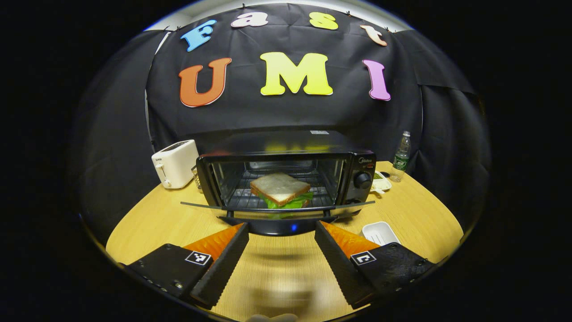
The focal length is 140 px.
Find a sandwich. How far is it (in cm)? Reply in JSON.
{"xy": [284, 192], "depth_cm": 30.3}
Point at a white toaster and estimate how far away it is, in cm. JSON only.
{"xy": [173, 159], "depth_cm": 38.0}
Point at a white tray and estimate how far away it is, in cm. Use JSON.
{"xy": [378, 233], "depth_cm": 22.3}
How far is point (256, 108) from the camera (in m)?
0.57
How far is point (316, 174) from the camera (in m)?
0.43
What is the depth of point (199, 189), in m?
0.43
